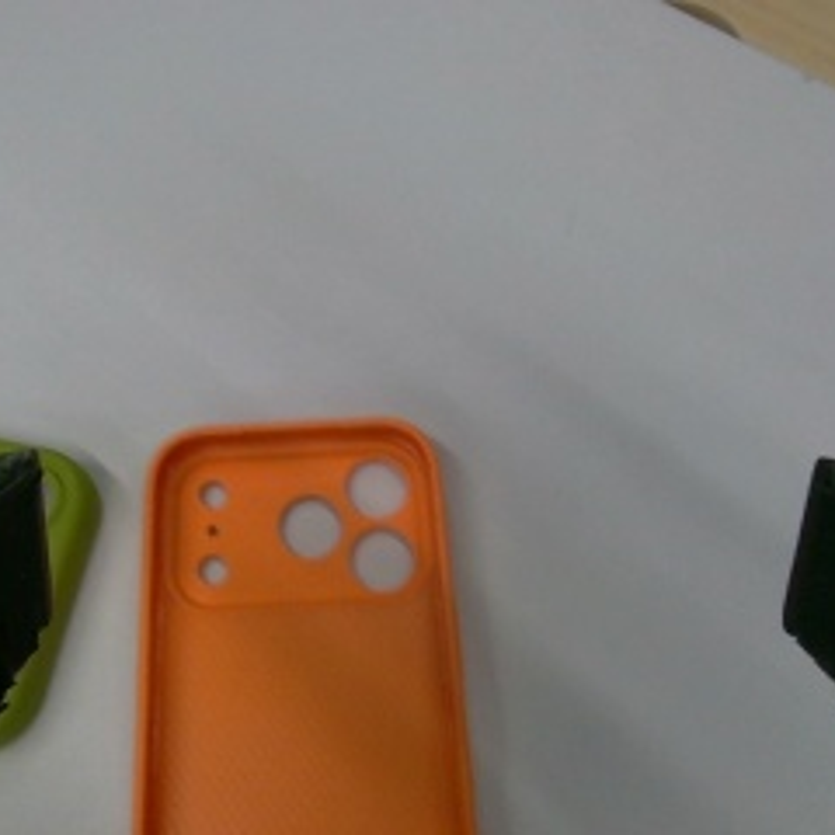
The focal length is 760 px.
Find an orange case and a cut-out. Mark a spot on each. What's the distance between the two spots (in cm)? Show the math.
Orange case: pixel (300, 739), depth ≈ 17.6 cm
Cut-out: pixel (384, 561), depth ≈ 19.4 cm
Difference across the image ≈ 4.3 cm
Depth difference = 19.4 - 17.6 = 1.8 cm
Distance = √(difference across the image² + depth difference²) = √(4.3² + 1.8²) = 4.7 cm
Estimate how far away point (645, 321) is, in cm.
22.0
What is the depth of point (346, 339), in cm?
22.1
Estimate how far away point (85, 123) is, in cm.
25.6
